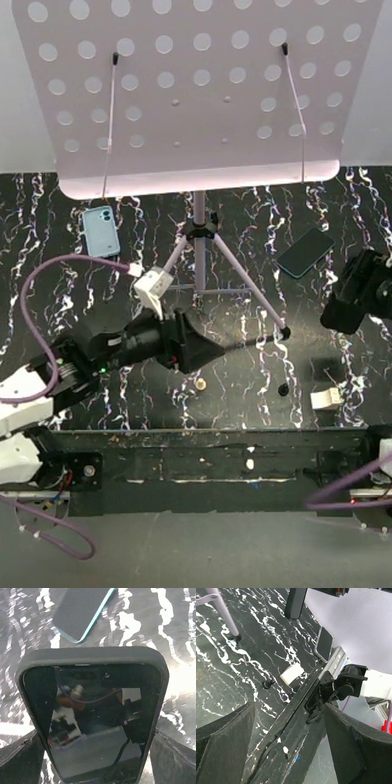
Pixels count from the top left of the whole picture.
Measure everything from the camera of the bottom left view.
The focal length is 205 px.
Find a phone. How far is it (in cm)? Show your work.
Position in the image: (93, 708)
Opposite edges: (30, 716), (158, 716)
Apparent size = 158 - 30 = 128 px
True size: about 7.3 cm
Distance from the camera = focal length * true size / apparent size = 205 * 7.3 / 128 = 11.7 cm
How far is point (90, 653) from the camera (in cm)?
9.1
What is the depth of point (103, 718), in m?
0.12
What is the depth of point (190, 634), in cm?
26.8
